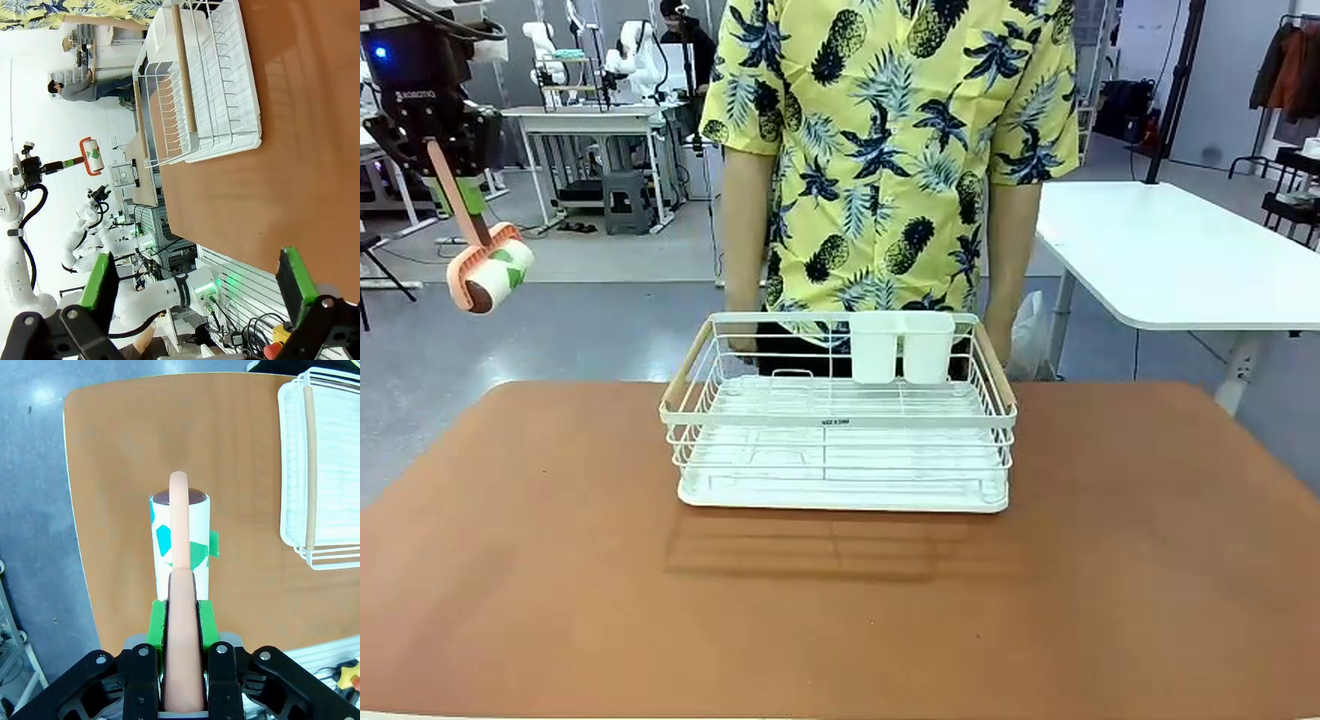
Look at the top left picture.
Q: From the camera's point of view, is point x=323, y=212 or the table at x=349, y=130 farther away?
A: Point x=323, y=212.
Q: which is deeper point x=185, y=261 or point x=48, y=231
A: Point x=48, y=231.
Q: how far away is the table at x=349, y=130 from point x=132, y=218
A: About 2.73 m.
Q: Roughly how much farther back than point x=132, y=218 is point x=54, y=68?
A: About 0.52 m.
